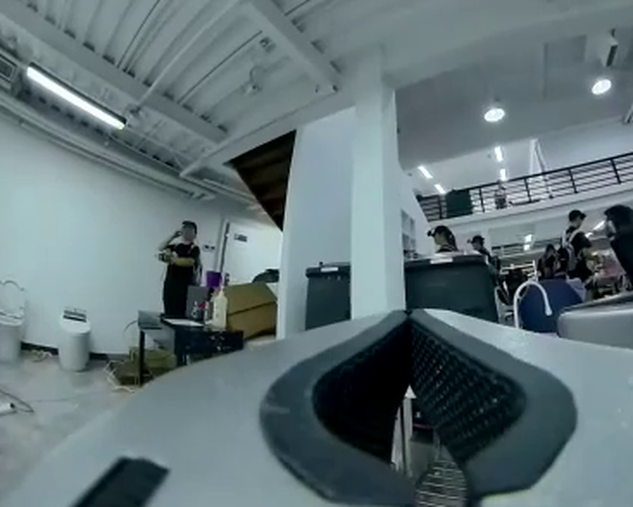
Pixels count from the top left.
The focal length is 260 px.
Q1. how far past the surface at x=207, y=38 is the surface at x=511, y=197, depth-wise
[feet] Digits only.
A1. 13.2

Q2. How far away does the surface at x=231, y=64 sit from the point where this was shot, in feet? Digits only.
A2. 6.4

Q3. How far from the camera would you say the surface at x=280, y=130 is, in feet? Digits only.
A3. 8.1

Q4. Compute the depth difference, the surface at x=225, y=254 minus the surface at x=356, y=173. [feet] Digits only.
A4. 10.8

